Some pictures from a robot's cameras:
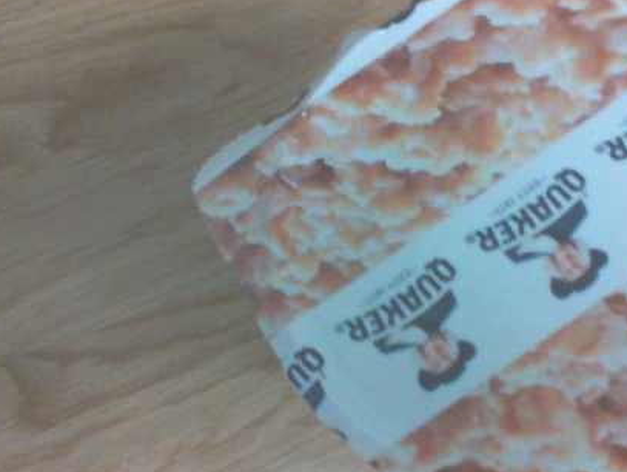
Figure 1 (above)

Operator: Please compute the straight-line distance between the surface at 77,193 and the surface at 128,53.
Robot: Straight line: 44 mm.
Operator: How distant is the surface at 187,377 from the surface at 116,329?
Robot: My estimate is 25 mm.
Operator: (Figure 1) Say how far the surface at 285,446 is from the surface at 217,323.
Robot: 40 mm
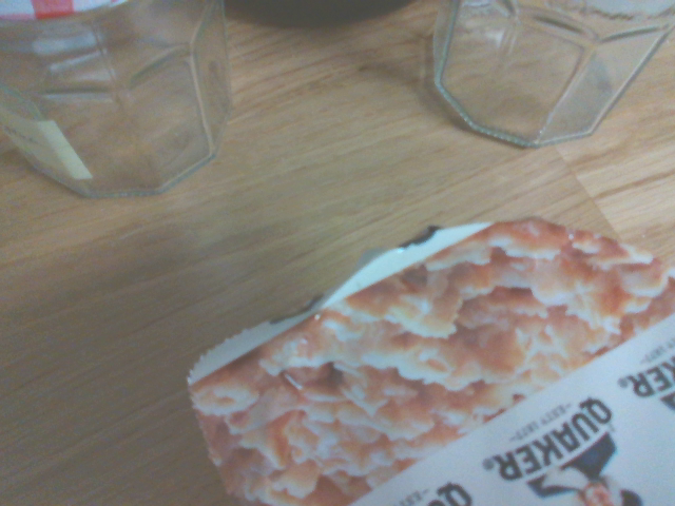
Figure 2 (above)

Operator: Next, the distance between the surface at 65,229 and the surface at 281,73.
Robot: Just about 102 mm.
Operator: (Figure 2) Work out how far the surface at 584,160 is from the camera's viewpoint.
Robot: It's 243 mm away.
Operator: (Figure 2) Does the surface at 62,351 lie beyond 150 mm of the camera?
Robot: Yes.
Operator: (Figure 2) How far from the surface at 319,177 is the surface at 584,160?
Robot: 101 mm
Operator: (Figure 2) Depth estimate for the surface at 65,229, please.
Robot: 217 mm.
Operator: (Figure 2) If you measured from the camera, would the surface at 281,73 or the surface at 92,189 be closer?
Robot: It looks like the surface at 92,189 is nearer.
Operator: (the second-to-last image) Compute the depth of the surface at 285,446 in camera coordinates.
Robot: Depth: 256 mm.
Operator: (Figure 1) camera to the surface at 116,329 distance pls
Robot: 270 mm.
